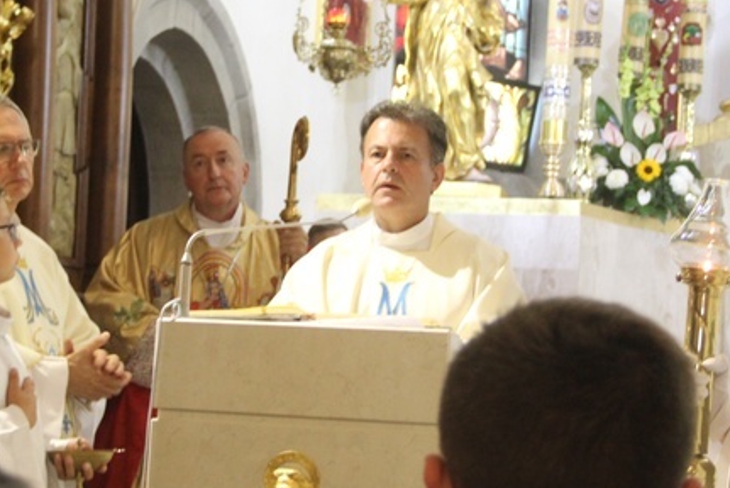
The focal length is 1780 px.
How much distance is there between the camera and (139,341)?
5985mm

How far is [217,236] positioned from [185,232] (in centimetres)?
13

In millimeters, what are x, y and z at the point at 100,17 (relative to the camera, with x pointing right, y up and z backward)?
(-1242, 1064, -8367)

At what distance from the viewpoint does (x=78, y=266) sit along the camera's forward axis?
8.10 m

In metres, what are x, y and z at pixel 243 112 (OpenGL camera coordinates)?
(-0.73, 0.78, -10.65)

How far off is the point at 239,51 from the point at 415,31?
3.75ft

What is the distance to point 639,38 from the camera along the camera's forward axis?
13.3 meters

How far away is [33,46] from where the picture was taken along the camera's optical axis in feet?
24.4

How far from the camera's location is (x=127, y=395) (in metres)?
5.83

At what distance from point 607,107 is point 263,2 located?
9.56ft

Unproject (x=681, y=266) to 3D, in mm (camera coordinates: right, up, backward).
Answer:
(604, -44, -3444)

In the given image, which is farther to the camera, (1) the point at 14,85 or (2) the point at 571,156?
(2) the point at 571,156

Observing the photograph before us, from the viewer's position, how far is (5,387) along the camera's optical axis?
4.08 m

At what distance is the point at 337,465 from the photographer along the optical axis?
3.52 m

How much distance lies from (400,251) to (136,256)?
1.65m

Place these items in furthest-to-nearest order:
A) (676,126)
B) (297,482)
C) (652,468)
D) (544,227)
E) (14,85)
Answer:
(676,126), (544,227), (14,85), (297,482), (652,468)

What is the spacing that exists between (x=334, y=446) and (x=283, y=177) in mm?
7811

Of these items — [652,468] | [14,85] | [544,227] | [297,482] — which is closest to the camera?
[652,468]

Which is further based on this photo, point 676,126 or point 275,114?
point 676,126

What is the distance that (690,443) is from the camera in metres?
1.63

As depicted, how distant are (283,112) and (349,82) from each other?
1.07 metres

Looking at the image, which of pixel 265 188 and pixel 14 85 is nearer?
pixel 14 85

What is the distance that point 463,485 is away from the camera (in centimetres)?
159
